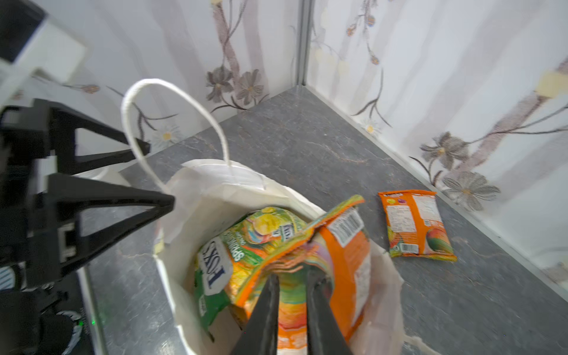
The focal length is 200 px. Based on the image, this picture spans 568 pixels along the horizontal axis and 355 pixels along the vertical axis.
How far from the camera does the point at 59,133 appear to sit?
0.606 feet

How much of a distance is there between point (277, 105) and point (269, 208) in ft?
1.465

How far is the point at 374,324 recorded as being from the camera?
167mm

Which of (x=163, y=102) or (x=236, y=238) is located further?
(x=163, y=102)

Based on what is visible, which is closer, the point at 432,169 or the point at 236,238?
the point at 236,238

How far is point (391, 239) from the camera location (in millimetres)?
429

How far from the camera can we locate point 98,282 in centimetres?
37.8

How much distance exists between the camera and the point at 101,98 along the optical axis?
16.91 inches

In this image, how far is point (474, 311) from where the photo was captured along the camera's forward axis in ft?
1.243

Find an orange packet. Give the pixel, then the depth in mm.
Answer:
[347, 234], 154 mm

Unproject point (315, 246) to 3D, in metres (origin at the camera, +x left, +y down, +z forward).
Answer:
(-0.016, 0.048, 0.136)

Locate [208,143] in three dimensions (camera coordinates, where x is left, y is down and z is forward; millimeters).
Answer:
(235, -70, 565)

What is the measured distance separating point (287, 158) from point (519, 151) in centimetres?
48.0

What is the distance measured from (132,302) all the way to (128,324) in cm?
3.1

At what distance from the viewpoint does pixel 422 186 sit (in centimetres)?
52.3

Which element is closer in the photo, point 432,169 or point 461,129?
point 461,129

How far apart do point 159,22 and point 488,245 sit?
0.838 metres

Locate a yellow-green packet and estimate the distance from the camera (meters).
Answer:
[245,240], 0.232 meters

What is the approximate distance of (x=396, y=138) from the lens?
57.8 centimetres
